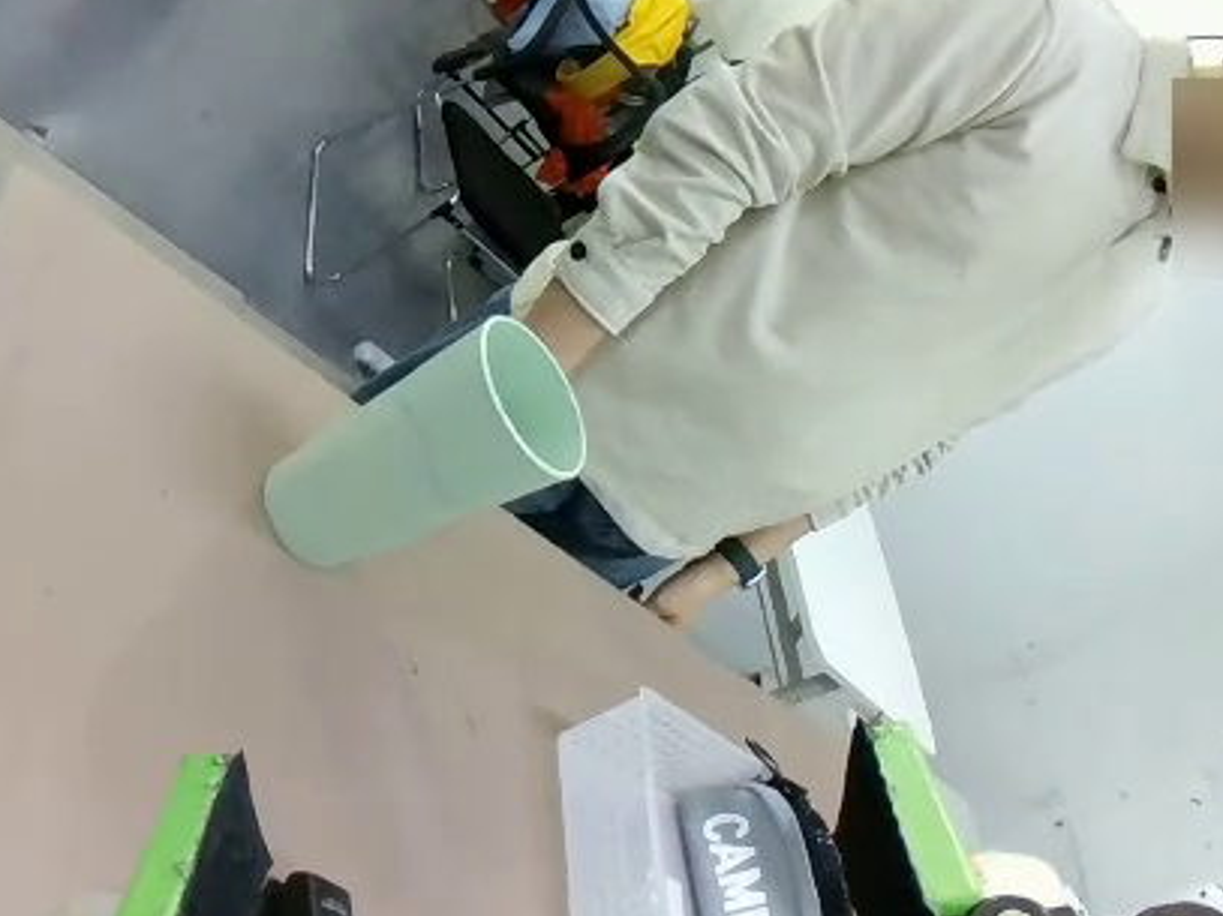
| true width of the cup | 7.4 centimetres. |
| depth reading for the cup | 52.5 centimetres. |
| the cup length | 17.3 centimetres. |
